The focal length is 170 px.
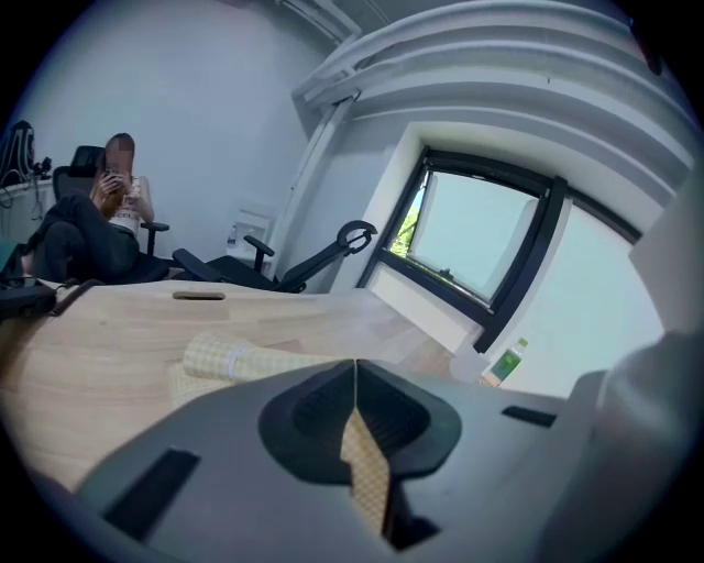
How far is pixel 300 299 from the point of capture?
0.472 meters

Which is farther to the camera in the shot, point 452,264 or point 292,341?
point 452,264

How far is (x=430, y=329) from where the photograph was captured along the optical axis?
3.212 ft

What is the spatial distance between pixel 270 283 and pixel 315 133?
4.301ft

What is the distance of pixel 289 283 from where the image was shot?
60.1 cm

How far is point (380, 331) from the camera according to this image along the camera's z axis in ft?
1.613

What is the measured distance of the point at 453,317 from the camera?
0.879m

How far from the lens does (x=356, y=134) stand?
3.686ft

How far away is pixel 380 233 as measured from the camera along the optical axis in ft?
3.779

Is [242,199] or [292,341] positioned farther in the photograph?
[242,199]

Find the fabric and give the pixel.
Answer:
[365, 473]

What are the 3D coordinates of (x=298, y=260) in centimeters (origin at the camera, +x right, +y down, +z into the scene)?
(-49.8, -18.1, 149.7)

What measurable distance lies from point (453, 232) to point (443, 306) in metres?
0.565

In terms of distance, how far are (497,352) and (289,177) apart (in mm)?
2136

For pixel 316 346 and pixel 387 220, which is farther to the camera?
pixel 387 220

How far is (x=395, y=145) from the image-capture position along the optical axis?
0.853m

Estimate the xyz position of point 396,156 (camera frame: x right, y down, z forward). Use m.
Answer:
(0.276, -0.766, 0.876)

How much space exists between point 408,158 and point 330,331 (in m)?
1.166
